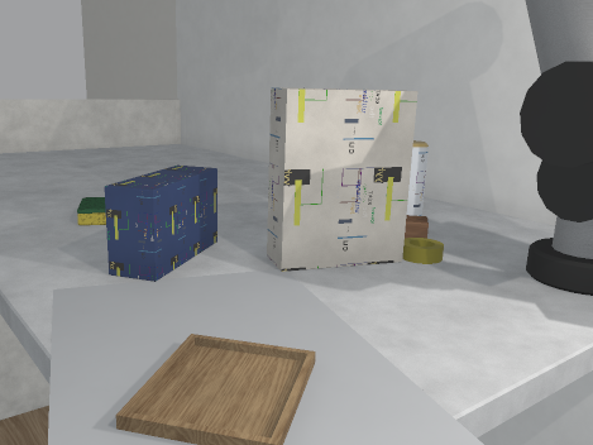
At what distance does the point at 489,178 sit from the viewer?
3.314ft

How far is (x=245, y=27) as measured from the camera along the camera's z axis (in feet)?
4.94

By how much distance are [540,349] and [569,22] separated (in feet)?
0.98

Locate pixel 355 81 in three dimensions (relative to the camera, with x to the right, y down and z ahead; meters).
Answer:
(0.125, -0.299, 1.226)

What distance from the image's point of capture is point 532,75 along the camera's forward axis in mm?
930

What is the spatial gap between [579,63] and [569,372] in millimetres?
256

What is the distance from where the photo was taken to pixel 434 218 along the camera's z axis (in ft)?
3.13

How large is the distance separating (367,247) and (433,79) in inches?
20.18

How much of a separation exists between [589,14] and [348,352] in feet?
1.24

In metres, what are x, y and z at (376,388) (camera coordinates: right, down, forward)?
(0.058, 0.121, 0.416)

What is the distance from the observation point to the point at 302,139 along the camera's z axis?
0.63 metres

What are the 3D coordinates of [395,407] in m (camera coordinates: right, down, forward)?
(0.068, 0.128, 0.393)

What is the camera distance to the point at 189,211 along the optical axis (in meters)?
0.67

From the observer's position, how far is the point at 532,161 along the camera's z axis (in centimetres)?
94.7

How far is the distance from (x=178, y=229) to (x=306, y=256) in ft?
0.50

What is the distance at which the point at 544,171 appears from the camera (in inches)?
25.38

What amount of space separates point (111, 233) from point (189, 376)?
252 mm

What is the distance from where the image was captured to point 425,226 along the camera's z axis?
77.3 cm
